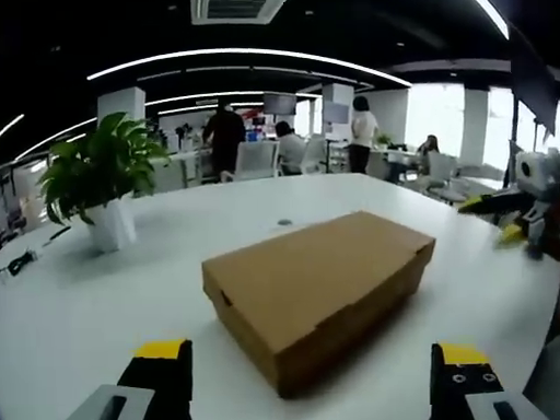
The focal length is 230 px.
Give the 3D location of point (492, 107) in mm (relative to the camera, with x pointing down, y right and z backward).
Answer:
(-1983, 3545, -2450)

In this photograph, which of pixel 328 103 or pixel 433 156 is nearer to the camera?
pixel 433 156

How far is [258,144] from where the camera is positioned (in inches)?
84.85

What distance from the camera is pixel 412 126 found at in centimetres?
422.7

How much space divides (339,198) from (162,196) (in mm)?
749

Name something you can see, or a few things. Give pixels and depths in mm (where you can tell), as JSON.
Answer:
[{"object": "white table", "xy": [82, 311]}, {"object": "closed cardboard shoe box", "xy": [321, 287], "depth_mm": 213}]

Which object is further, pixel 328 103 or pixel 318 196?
pixel 328 103

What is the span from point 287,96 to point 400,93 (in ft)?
10.118

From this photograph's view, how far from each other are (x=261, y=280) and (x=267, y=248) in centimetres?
6.6

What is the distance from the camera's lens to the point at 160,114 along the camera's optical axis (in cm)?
559.5

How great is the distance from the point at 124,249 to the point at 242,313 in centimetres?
46.9

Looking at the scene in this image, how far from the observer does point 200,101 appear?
579.7cm

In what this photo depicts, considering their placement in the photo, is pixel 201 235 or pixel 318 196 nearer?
pixel 201 235

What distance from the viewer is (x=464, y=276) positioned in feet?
1.106

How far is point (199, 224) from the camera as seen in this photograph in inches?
24.16

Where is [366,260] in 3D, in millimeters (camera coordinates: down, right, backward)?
(59, 102, -254)

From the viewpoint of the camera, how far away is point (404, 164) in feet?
10.869

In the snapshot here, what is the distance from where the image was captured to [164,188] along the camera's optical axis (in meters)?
2.827
